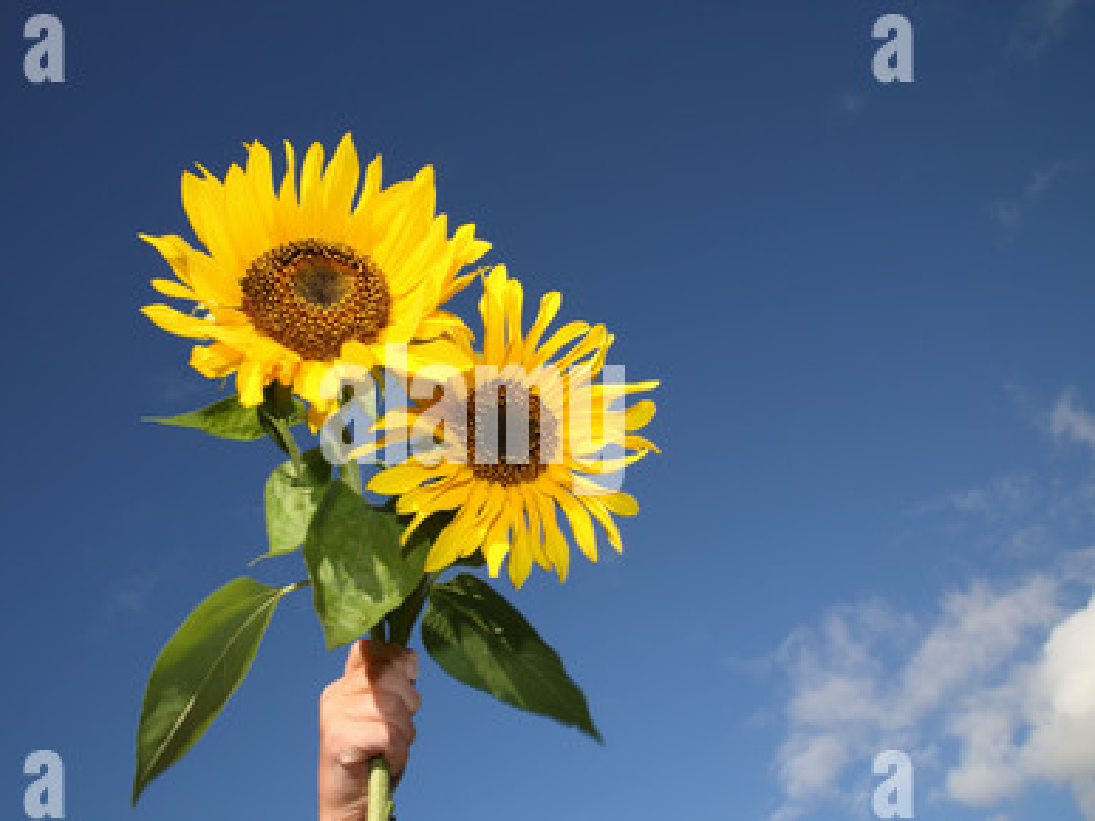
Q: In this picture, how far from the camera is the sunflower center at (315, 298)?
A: 91.9 centimetres.
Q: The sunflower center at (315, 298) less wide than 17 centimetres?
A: Yes.
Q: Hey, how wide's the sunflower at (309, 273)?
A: 17.8 centimetres.
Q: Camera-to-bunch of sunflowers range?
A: 90.4 centimetres.
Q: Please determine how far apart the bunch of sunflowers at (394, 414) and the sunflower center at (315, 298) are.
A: 7.8 centimetres.
